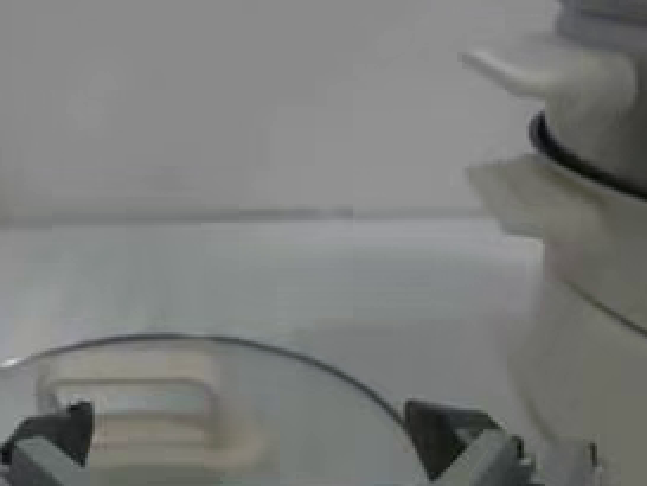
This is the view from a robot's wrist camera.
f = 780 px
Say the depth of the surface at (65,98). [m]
0.652 metres
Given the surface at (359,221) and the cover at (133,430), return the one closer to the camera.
the cover at (133,430)
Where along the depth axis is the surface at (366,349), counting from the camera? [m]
0.498 metres
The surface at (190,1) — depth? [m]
0.633 metres
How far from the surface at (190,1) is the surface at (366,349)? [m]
0.328 metres
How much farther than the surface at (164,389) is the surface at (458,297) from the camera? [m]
0.220 metres
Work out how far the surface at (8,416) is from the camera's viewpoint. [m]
0.414 metres
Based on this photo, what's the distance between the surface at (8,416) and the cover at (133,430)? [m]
0.112 metres
